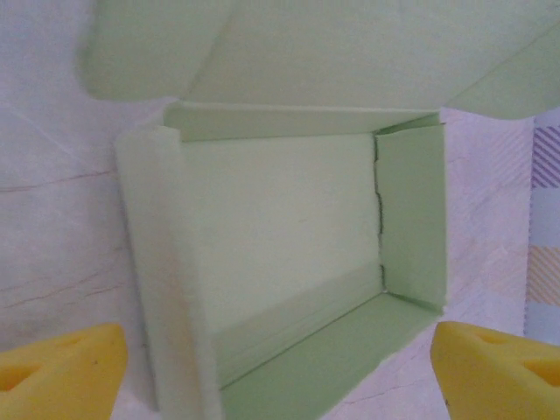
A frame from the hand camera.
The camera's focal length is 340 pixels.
- farther item, the spot at pixel (237, 388) vs the spot at pixel (311, 262): spot at pixel (311, 262)
- the spot at pixel (241, 196)/the spot at pixel (519, 377) closer to camera: spot at pixel (519, 377)
- more distant of the spot at pixel (245, 366) / the spot at pixel (152, 384): spot at pixel (245, 366)
- camera depth of the spot at pixel (503, 226) (mm): 381
- est. distance the spot at pixel (245, 366) to the spot at pixel (241, 196) (mm): 74
